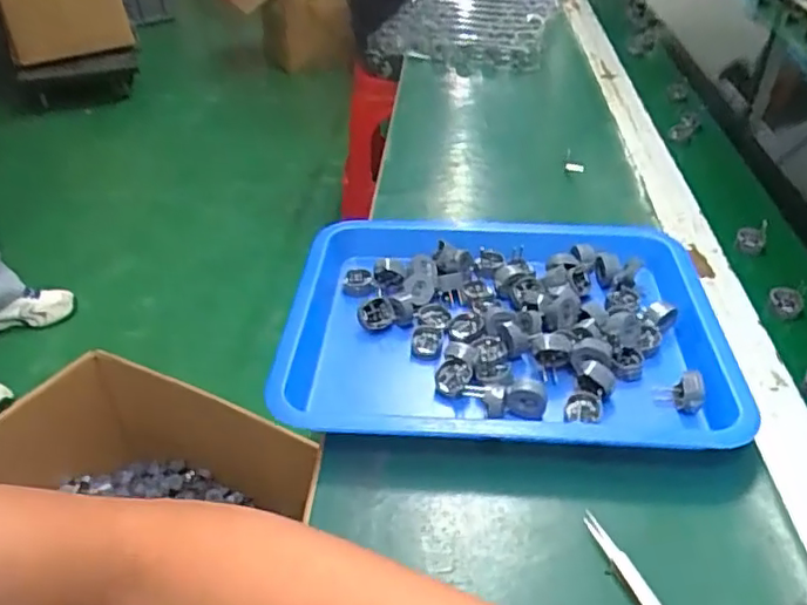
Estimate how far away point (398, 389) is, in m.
0.531
